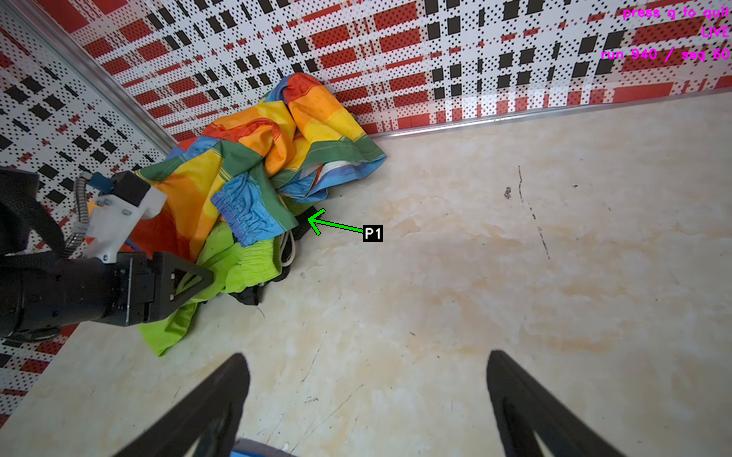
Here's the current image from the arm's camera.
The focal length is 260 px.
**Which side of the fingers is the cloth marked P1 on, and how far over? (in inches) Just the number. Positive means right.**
-3.8

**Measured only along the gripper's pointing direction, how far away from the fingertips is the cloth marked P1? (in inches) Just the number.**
12.8

